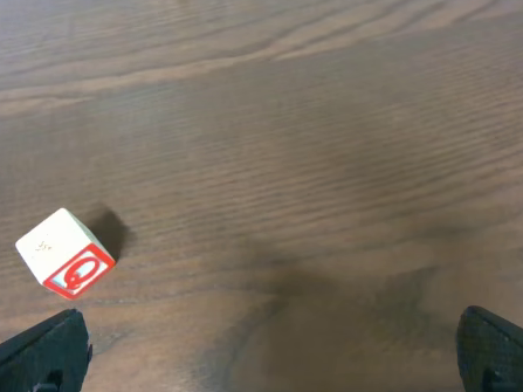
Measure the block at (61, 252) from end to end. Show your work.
Actual size ~ 4.2 cm
Endpoints: (38, 225), (90, 286)
Size in pixels = sqrt((90 - 38)**2 + (286 - 225)**2) = 80 px
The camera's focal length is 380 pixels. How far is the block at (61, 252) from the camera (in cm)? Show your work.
Depth = focal length * actual size / size in pixels = 380 * 4.2 / 80 = 19.9 cm
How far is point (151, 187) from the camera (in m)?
0.24
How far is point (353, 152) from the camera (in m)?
0.24
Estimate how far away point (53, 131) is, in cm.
27.1
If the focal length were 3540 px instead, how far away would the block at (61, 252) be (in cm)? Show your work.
Depth = focal length * actual size / size in pixels = 3540 * 4.2 / 80 = 185.8 cm
